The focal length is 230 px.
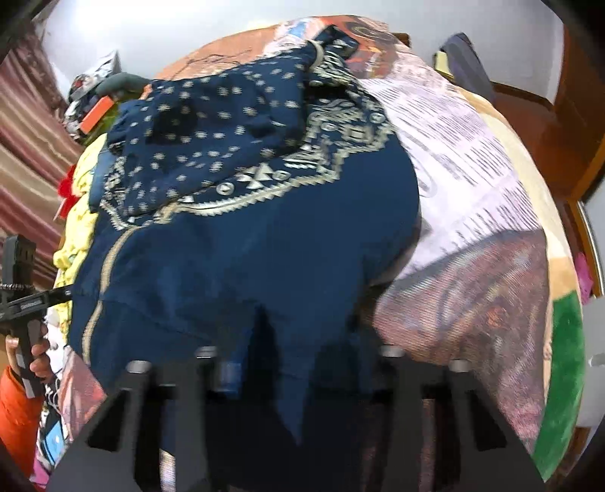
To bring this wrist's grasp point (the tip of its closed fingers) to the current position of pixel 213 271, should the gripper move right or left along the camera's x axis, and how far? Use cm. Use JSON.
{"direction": "left", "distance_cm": 5.1}

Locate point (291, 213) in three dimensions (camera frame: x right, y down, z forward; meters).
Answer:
(-0.002, -0.023, 0.147)

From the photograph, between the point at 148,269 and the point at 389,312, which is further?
the point at 148,269

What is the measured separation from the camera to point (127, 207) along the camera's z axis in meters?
0.23

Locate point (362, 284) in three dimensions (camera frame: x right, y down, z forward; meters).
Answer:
(0.034, 0.017, 0.113)

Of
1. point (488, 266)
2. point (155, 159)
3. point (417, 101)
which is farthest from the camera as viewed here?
point (155, 159)

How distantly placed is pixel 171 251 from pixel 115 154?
332 mm

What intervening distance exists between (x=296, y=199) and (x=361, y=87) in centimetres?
15.4

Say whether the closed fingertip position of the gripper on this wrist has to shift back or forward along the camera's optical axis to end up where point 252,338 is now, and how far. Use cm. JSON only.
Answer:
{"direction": "back", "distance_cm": 3.7}

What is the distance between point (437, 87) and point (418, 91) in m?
0.05

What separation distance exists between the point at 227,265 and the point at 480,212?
0.539ft

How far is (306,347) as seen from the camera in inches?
4.11

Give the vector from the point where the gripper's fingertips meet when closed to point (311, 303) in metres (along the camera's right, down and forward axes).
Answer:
(0.007, -0.011, -0.017)

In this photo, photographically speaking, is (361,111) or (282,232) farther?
(361,111)

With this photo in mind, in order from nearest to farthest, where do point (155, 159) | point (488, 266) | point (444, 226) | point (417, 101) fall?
point (488, 266) → point (444, 226) → point (417, 101) → point (155, 159)

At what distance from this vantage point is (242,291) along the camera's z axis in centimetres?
12.2

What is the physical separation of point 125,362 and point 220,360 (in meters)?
0.09

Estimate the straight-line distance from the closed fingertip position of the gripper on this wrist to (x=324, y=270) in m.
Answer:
0.03

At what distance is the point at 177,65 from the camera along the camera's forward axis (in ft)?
1.56

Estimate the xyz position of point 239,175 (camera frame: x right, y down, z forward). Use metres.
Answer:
(-0.046, -0.062, 0.185)

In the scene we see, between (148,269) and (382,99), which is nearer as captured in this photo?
(148,269)

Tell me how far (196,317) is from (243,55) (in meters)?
0.67

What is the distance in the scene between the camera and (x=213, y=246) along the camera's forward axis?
14.8 centimetres

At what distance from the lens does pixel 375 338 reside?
8.6 cm

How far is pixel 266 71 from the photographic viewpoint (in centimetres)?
21.0

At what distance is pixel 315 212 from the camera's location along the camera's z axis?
143mm

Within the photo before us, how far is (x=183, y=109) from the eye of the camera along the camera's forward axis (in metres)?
0.21
